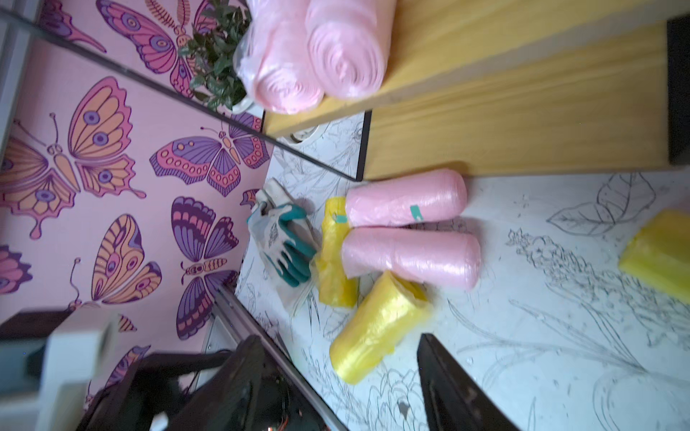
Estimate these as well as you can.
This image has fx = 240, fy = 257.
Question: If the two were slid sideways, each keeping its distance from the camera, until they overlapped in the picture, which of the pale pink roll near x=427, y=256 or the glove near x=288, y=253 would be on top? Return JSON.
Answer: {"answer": "the pale pink roll"}

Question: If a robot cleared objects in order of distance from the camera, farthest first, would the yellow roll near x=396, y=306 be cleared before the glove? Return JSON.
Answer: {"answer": "no"}

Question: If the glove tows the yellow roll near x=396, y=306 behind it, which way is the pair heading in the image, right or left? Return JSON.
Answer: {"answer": "left"}

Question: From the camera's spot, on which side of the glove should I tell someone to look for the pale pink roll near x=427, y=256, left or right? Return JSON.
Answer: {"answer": "right"}

